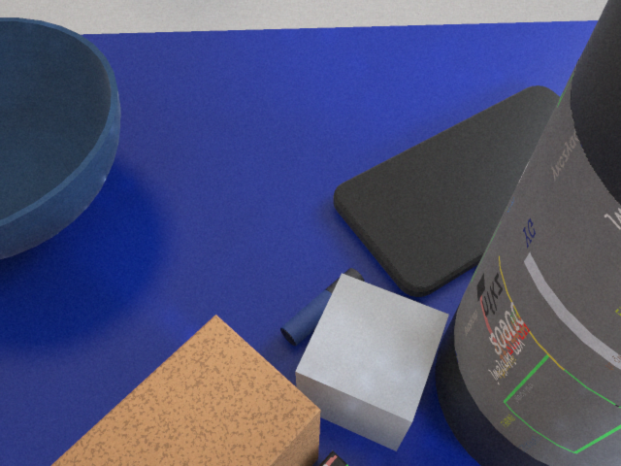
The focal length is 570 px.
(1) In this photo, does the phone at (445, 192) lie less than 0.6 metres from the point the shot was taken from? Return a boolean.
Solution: True
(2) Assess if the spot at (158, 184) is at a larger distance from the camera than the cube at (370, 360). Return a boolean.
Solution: True
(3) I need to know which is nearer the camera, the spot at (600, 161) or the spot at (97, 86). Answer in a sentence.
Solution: That's the spot at (600, 161).
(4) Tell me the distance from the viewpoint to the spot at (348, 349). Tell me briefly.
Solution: 0.207 metres from the camera.
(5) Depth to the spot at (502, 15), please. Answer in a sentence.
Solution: The depth is 1.354 metres.
